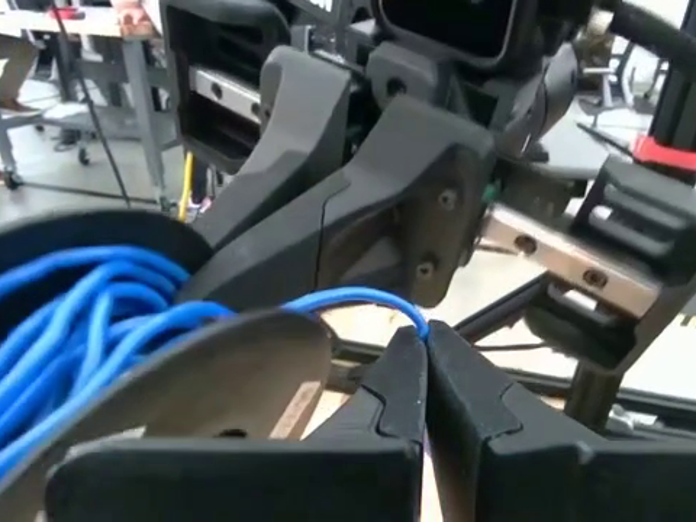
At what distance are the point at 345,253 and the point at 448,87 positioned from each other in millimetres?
65

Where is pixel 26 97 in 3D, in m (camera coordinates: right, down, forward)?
(-1.963, -1.001, 3.017)

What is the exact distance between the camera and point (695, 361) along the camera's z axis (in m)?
1.57

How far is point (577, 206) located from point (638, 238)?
19 mm

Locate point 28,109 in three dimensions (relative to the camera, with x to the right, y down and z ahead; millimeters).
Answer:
(-1880, -894, 2900)

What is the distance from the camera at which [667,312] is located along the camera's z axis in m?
0.12

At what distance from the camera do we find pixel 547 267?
137 mm

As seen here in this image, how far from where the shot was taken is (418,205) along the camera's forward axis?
13.3 centimetres

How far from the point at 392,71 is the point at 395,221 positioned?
1.83 inches

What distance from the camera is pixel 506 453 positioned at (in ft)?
0.18

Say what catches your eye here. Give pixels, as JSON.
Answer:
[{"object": "cord", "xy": [405, 308]}]

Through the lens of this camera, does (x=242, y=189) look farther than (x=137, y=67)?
No

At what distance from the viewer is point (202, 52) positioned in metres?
0.18

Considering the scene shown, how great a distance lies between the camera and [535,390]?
0.53 meters

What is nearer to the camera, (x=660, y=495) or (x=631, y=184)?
(x=660, y=495)

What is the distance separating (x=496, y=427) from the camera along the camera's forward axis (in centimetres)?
5.9

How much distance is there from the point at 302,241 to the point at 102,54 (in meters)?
3.31

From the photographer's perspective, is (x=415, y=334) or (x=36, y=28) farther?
(x=36, y=28)
